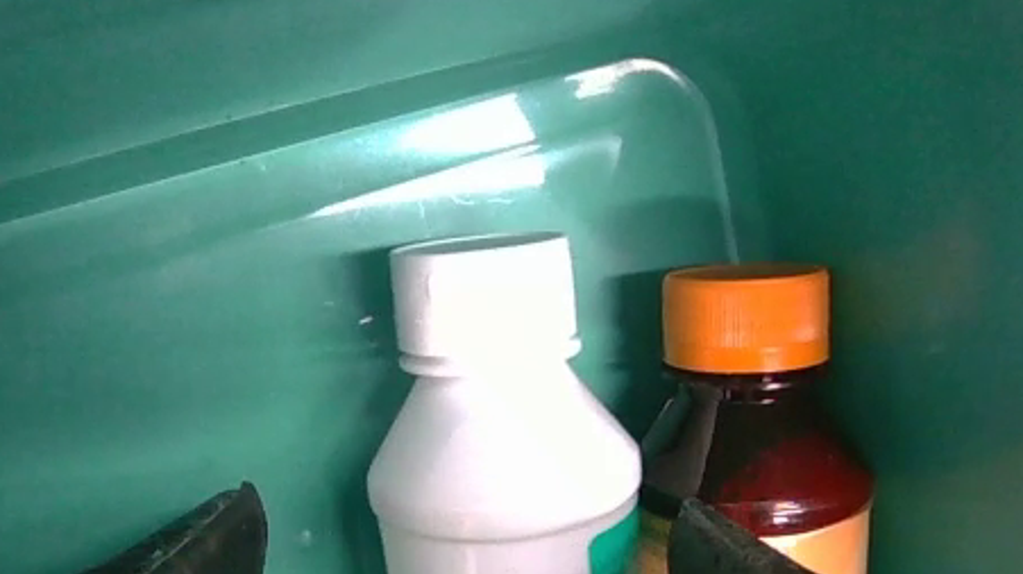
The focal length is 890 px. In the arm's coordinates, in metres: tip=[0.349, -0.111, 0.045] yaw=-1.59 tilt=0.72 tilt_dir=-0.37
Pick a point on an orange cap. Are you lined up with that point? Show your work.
Orange cap: at (738, 321)
Going straight down, the gripper lands at: (460, 520)
Gap right in the image ≈ 0.045 m
Gap up in the image ≈ 0.034 m
Image right, in the arm's axes = (cos(yaw), sin(yaw)) = (cos(-1.59), sin(-1.59)) = (-0.019, -1.000)
Image up, in the arm's axes = (-sin(yaw), cos(yaw)) = (1.000, -0.019)
Move = gap right × image right + gap up × image up = 0.045 × (-0.019, -1.000) + 0.034 × (1.000, -0.019) = (0.033, -0.046) m
Target = tip + move = (0.349, -0.111) + (0.033, -0.046) = (0.382, -0.157) m
Distance to move = √(0.033² + (-0.046)²) = 0.057 m
Lined up (within 0.02 m)? 0.057 ≥ 0.02, so no
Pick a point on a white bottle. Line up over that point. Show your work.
White bottle: at (504, 475)
Going straight down, the gripper lands at: (460, 520)
Gap right in the image ≈ 0.003 m
Gap up in the image ≈ 0.011 m
Image right, in the arm's axes = (cos(yaw), sin(yaw)) = (cos(-1.59), sin(-1.59)) = (-0.019, -1.000)
Image up, in the arm's axes = (-sin(yaw), cos(yaw)) = (1.000, -0.019)
Move = gap right × image right + gap up × image up = 0.003 × (-0.019, -1.000) + 0.011 × (1.000, -0.019) = (0.011, -0.003) m
Target = tip + move = (0.349, -0.111) + (0.011, -0.003) = (0.360, -0.114) m
Distance to move = √(0.011² + (-0.003)²) = 0.011 m
Lined up before the move (within 0.02 m)? 0.011 < 0.02, so yes
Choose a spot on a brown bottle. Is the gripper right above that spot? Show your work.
Brown bottle: at (742, 441)
Going straight down, the gripper lands at: (460, 520)
Gap right in the image ≈ 0.046 m
Gap up in the image ≈ 0.014 m
Image right, in the arm's axes = (cos(yaw), sin(yaw)) = (cos(-1.59), sin(-1.59)) = (-0.019, -1.000)
Image up, in the arm's axes = (-sin(yaw), cos(yaw)) = (1.000, -0.019)
Move = gap right × image right + gap up × image up = 0.046 × (-0.019, -1.000) + 0.014 × (1.000, -0.019) = (0.013, -0.046) m
Target = tip + move = (0.349, -0.111) + (0.013, -0.046) = (0.362, -0.157) m
Distance to move = √(0.013² + (-0.046)²) = 0.048 m
Lined up (within 0.02 m)? 0.048 ≥ 0.02, so no
